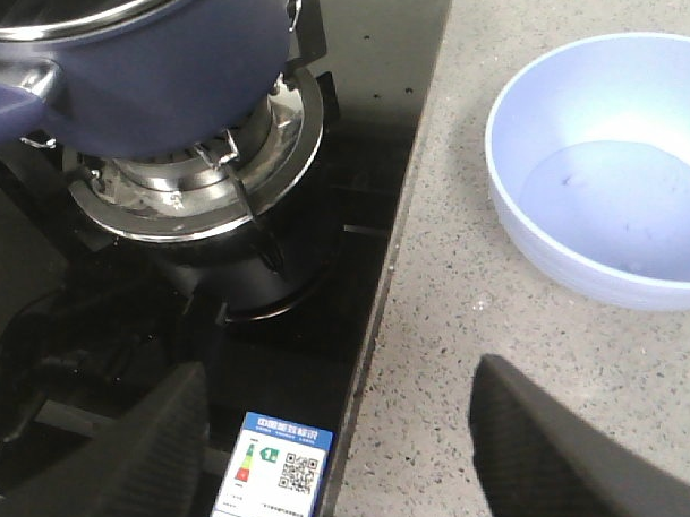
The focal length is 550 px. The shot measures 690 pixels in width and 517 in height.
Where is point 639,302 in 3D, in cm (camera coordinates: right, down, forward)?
(12.4, 1.9, 23.6)

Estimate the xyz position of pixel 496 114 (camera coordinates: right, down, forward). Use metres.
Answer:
(0.073, -0.070, 0.268)

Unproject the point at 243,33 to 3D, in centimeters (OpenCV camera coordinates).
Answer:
(-4.9, -10.8, 26.5)

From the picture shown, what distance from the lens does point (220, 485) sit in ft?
0.862

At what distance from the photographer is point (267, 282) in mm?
317

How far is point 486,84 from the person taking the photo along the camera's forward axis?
383 mm

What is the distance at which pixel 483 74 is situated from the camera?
0.388 metres

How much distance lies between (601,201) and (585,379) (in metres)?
0.102

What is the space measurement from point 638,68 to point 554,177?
70 mm

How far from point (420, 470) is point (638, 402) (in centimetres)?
10.7

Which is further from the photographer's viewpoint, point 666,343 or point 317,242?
point 317,242

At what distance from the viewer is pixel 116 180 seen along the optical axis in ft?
1.179

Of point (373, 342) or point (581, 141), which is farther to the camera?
point (581, 141)

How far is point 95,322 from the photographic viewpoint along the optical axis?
0.318 m

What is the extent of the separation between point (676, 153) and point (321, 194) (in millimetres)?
207

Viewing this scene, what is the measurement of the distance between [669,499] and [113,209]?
1.124ft

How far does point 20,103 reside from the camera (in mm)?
224

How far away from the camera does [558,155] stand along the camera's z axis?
326 mm

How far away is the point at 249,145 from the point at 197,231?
63 mm

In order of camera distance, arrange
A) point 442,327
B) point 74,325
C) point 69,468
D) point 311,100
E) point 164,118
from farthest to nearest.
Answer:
point 311,100, point 74,325, point 442,327, point 164,118, point 69,468

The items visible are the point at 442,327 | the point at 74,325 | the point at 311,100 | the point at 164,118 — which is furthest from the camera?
the point at 311,100

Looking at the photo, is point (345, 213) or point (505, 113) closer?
point (505, 113)

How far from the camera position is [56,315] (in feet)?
1.067
